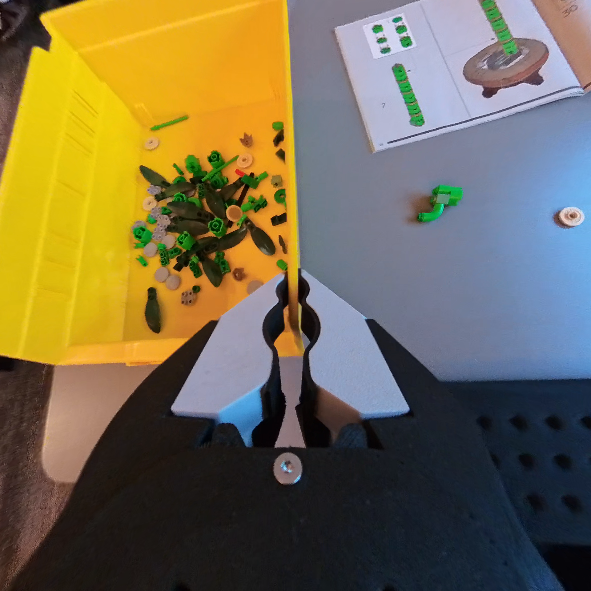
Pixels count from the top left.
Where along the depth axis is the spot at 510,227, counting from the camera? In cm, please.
About 21.9 cm.
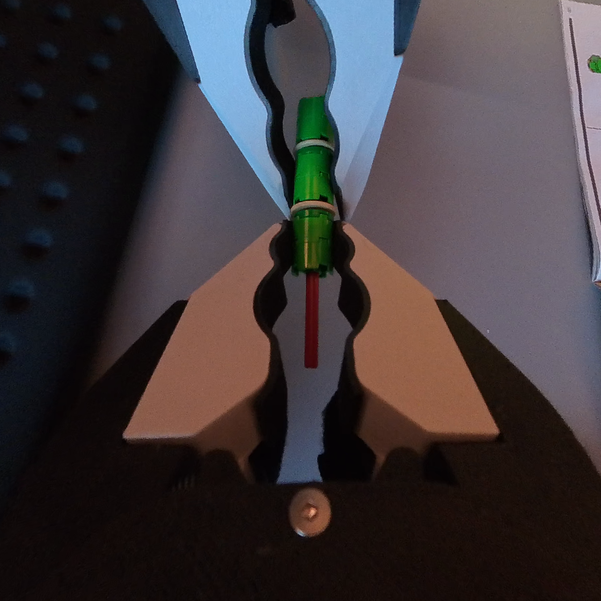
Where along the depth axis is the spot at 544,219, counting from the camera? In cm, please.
About 20.3 cm.
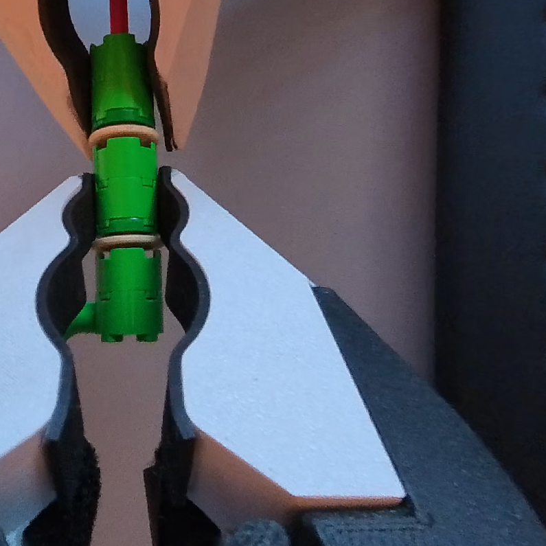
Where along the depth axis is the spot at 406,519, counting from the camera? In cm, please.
About 7.0 cm.
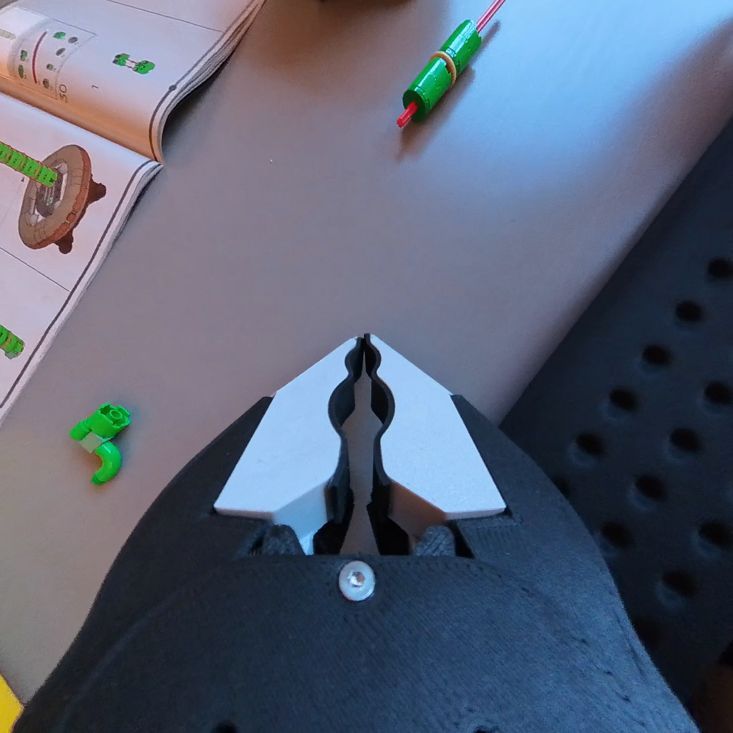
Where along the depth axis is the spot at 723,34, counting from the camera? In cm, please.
About 15.4 cm.
